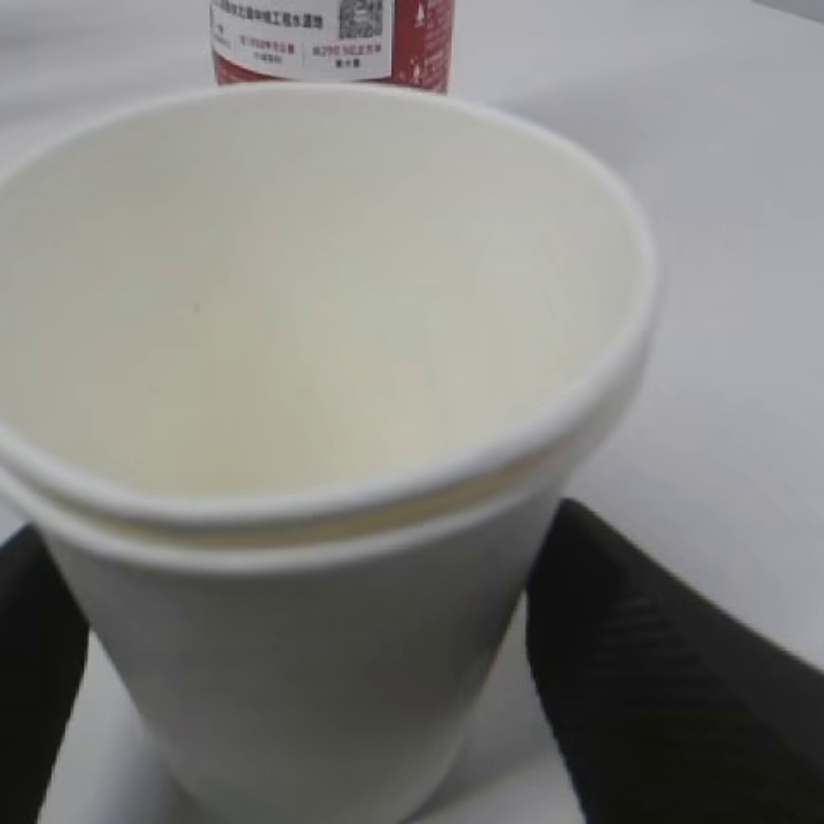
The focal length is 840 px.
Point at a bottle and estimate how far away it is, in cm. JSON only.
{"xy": [333, 42], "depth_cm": 20.5}
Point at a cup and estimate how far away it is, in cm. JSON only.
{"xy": [287, 347], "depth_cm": 12.7}
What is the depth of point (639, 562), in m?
0.099
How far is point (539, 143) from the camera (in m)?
0.097
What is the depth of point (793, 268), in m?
0.224
